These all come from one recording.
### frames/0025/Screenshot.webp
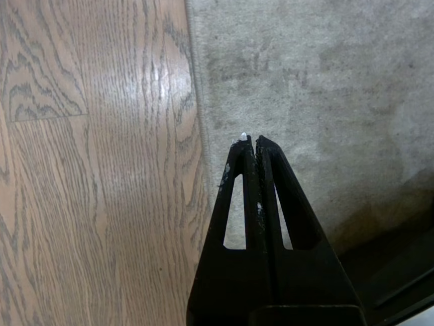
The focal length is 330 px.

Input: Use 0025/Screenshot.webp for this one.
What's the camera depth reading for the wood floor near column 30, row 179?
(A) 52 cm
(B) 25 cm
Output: (A)
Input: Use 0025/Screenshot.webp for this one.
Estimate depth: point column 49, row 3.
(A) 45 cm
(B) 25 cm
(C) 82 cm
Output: (A)
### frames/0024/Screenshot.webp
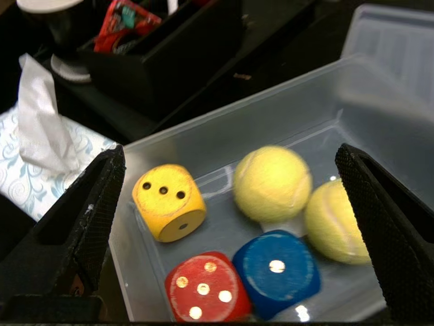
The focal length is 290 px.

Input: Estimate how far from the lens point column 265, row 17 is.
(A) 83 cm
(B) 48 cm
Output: (B)
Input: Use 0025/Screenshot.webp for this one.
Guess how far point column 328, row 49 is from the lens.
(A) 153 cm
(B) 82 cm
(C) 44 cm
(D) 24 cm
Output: (C)
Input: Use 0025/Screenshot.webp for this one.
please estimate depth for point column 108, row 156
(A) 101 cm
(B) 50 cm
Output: (B)
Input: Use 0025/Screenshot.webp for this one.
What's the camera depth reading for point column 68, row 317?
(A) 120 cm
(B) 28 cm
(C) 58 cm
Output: (C)
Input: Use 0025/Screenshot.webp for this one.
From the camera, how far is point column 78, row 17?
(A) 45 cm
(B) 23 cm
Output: (A)
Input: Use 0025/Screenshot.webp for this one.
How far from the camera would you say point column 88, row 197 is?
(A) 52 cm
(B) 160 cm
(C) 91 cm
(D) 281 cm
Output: (A)
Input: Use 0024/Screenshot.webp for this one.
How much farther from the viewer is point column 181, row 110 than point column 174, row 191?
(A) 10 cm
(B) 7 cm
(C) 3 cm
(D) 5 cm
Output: (A)
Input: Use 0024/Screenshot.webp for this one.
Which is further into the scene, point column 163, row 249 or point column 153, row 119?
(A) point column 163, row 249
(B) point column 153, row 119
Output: (B)
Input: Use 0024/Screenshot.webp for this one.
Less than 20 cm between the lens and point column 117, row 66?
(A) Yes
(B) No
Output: (B)
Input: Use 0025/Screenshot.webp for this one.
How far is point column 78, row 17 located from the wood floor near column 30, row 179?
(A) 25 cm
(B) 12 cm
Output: (A)
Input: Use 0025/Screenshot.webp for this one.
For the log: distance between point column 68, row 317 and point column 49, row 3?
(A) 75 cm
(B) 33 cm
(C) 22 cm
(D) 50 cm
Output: (D)
